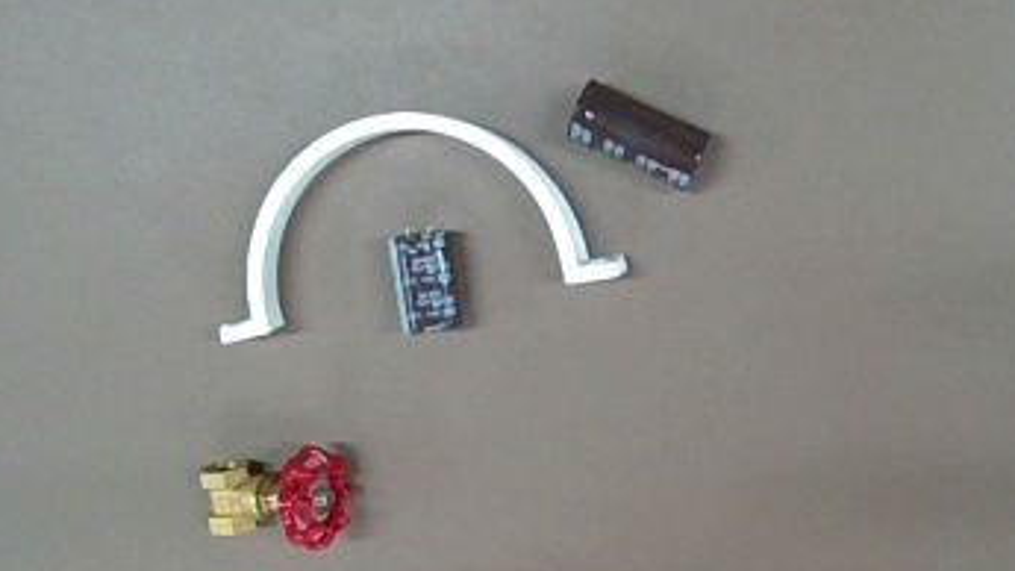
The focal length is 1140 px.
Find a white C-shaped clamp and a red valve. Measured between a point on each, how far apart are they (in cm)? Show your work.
White C-shaped clamp: pixel (263, 322), depth ≈ 55.1 cm
Red valve: pixel (316, 484), depth ≈ 56.6 cm
Offset across the image ≈ 8.2 cm
Depth offset = 56.6 - 55.1 = 1.5 cm
Straight-line distance = √(offset across the image² + depth offset²) = √(8.2² + 1.5²) = 8.3 cm
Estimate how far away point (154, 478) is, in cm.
60.1
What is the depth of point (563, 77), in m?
0.54
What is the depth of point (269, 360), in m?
0.58
